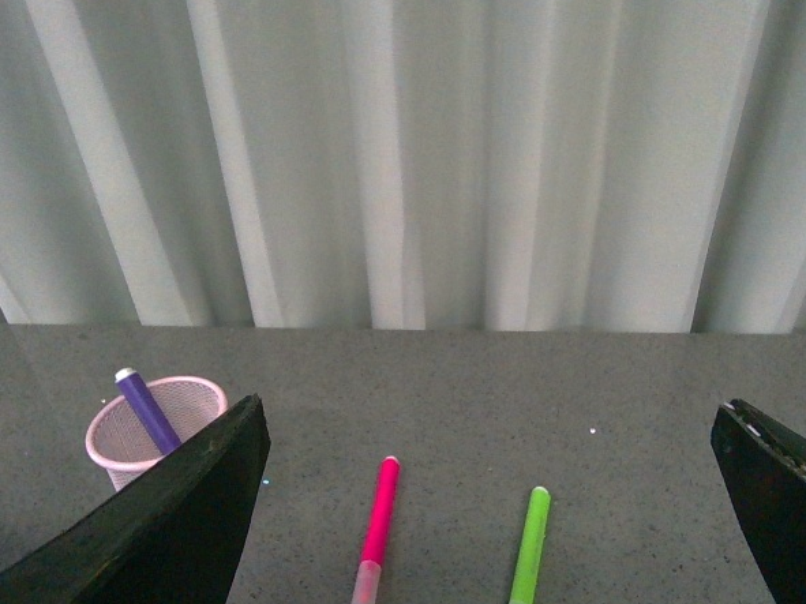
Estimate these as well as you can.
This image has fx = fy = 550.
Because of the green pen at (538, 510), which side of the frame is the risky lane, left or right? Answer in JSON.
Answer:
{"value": "right"}
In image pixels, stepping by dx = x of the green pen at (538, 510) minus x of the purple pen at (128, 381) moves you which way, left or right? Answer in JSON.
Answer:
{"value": "right"}
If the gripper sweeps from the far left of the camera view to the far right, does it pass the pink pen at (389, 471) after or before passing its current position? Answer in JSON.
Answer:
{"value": "before"}
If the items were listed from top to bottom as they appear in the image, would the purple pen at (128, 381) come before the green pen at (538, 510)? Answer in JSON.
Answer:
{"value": "yes"}
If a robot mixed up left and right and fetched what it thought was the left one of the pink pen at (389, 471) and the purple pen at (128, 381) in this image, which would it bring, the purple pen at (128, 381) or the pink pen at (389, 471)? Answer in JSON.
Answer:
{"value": "the pink pen"}
